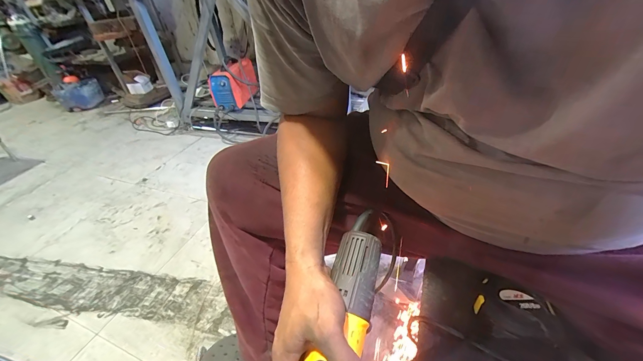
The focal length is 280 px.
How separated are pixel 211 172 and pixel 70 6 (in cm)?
215.9

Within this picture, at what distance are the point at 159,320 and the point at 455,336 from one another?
86.5cm

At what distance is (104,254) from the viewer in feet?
3.57

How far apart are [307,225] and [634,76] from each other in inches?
11.29

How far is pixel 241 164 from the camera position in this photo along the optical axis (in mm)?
460

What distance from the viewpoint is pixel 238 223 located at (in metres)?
0.48

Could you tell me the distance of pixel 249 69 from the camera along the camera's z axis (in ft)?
5.35

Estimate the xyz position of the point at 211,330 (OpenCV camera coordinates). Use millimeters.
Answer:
(-320, 437, 818)

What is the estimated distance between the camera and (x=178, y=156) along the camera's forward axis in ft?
5.32

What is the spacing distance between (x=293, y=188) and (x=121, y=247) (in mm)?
1083

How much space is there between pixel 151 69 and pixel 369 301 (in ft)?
7.91

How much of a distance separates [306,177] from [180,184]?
127.2 cm

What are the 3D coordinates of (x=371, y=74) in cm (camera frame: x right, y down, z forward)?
(4.8, -10.0, 26.5)

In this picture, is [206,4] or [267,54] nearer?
[267,54]

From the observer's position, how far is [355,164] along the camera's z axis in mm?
445

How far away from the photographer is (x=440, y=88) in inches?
9.16

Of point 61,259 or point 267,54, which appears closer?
point 267,54

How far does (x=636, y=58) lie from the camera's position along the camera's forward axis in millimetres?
153

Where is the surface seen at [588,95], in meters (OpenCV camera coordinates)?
(0.165, -0.052, 0.173)

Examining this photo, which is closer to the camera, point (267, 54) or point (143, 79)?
point (267, 54)

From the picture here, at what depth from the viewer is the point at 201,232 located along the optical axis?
1.13 metres

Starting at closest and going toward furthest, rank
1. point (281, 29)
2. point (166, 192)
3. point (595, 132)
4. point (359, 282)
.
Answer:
point (595, 132) < point (281, 29) < point (359, 282) < point (166, 192)

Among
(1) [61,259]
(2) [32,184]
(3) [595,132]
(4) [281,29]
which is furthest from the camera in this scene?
(2) [32,184]
